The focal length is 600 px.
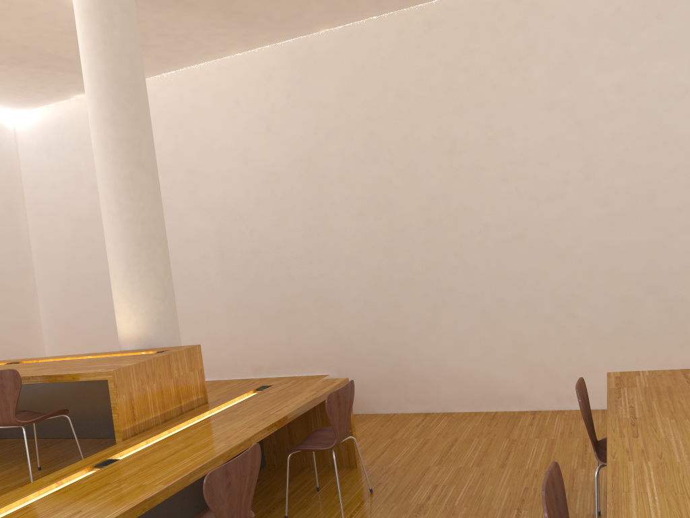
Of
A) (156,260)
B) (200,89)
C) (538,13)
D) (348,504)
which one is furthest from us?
(200,89)

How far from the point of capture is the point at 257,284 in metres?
5.79

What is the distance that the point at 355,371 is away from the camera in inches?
213

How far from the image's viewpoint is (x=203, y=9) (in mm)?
4727

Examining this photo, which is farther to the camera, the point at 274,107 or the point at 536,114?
the point at 274,107

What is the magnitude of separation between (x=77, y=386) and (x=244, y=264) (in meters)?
1.98

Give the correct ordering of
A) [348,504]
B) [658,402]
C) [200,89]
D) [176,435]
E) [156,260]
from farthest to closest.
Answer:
[200,89], [156,260], [348,504], [176,435], [658,402]

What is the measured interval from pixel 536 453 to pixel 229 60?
4392 millimetres

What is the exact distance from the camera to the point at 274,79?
5.59 meters

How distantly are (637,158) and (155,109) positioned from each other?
4.55 meters

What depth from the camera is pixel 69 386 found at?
172 inches

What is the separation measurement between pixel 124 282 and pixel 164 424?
119cm

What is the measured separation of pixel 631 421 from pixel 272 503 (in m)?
2.17

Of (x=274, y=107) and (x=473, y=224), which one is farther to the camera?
(x=274, y=107)

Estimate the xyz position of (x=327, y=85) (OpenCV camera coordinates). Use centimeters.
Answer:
(-16, -156, 538)

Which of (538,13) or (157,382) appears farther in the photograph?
(538,13)

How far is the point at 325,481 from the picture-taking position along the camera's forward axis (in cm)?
388

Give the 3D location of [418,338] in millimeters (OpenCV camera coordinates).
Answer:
(632, 690, 5166)

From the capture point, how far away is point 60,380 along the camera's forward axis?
11.1 ft

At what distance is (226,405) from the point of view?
12.5ft

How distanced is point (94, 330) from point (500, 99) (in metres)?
4.92

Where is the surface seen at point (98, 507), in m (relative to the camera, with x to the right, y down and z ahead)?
(-0.93, 0.94, 2.26)

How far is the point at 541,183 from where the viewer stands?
185 inches
